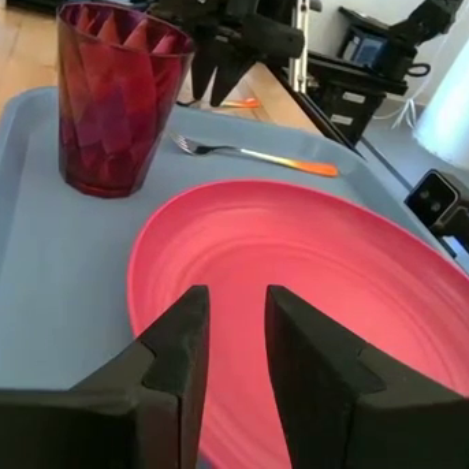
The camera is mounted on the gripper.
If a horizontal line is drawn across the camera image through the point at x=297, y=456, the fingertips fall above it.
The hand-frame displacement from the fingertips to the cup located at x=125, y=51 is 0.05m left, 0.06m up and 0.18m forward.
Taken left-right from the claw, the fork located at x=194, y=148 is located 0.01m left.
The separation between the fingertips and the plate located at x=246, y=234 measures 0.22m.
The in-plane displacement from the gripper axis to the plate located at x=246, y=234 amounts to 0.03m right and 0.06m down.
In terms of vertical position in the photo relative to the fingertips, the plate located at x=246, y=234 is further up.
